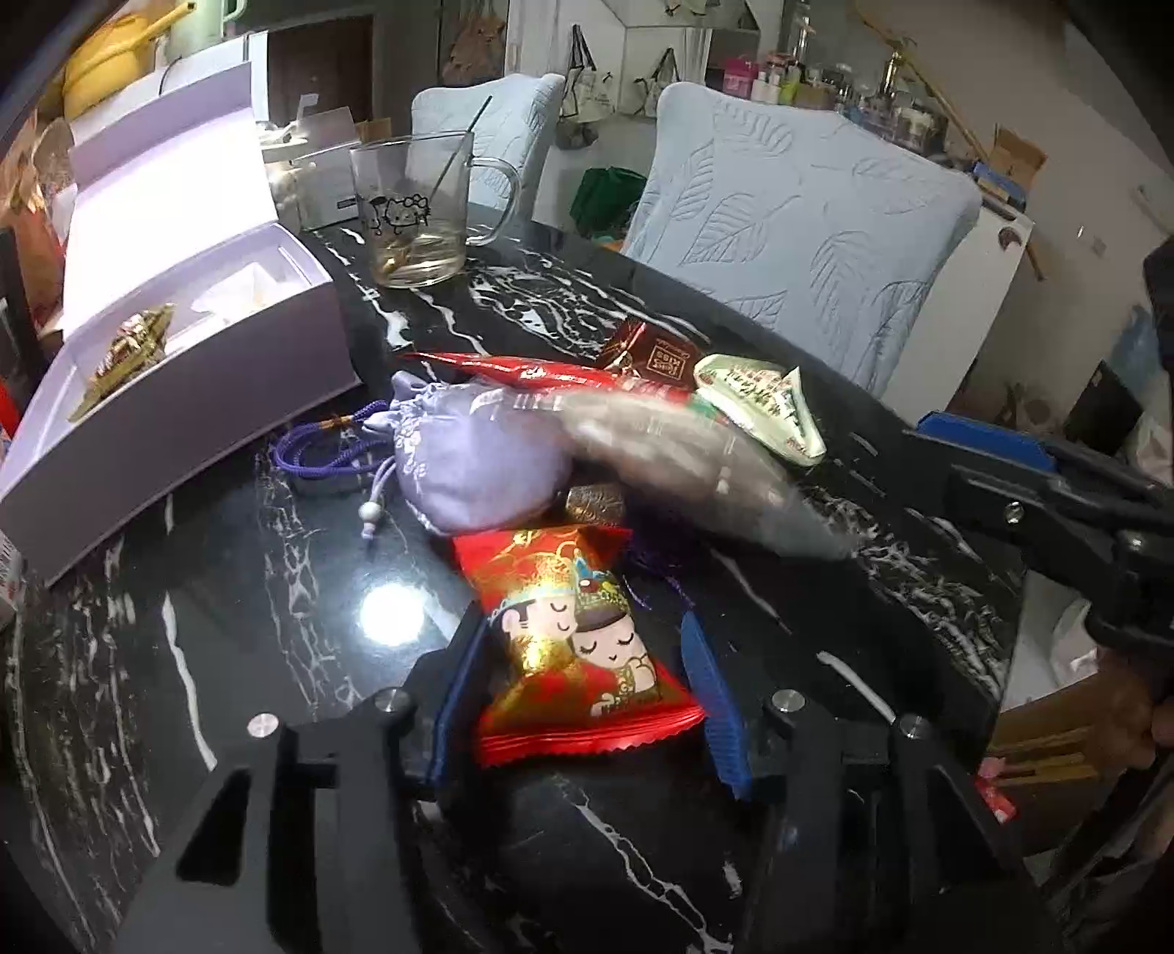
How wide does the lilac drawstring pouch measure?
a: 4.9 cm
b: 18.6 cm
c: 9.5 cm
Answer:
a
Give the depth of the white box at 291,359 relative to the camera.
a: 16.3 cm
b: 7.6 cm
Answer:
a
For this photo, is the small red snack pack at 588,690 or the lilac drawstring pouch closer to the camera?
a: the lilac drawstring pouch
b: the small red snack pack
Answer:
b
